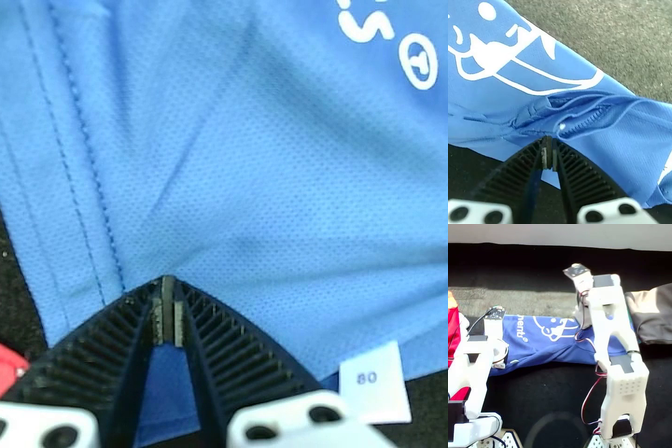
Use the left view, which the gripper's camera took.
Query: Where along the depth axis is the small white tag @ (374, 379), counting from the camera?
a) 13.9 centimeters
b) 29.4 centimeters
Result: a) 13.9 centimeters
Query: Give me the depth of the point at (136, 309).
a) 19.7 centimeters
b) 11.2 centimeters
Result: b) 11.2 centimeters
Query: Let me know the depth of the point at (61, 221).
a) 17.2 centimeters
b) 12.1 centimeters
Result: b) 12.1 centimeters
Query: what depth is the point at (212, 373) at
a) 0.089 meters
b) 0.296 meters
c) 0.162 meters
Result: a) 0.089 meters
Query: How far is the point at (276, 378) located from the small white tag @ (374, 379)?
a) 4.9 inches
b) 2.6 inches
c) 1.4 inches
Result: b) 2.6 inches
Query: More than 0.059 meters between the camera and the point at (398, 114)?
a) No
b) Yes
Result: b) Yes
